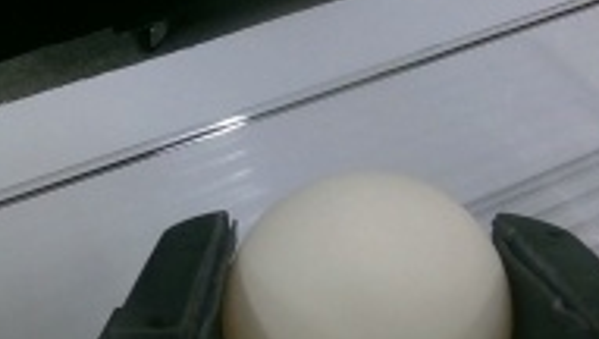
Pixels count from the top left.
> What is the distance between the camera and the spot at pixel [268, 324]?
about 73 millimeters
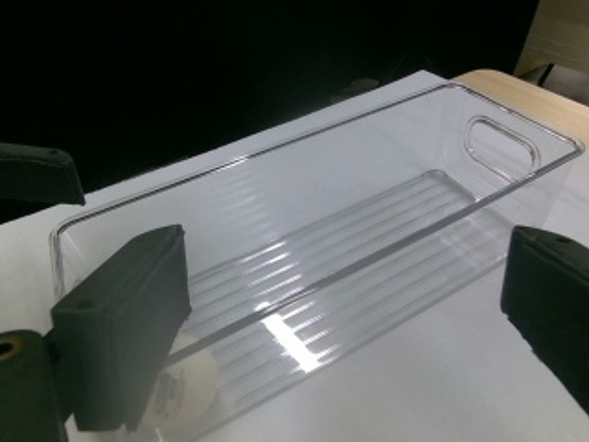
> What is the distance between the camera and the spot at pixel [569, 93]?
about 1680 millimeters
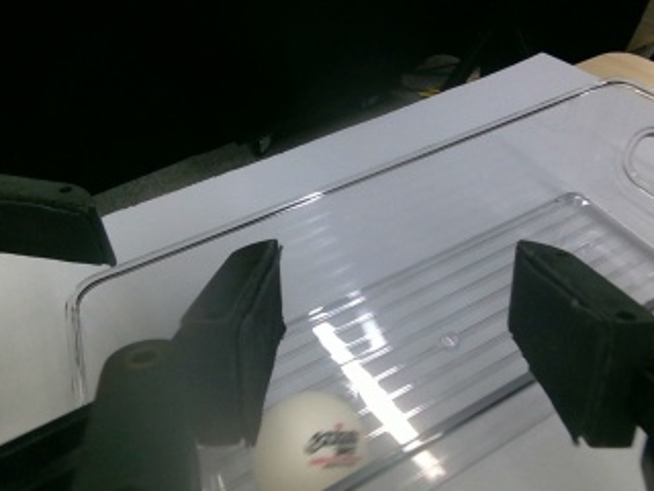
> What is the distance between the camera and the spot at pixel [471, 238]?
about 243 millimeters
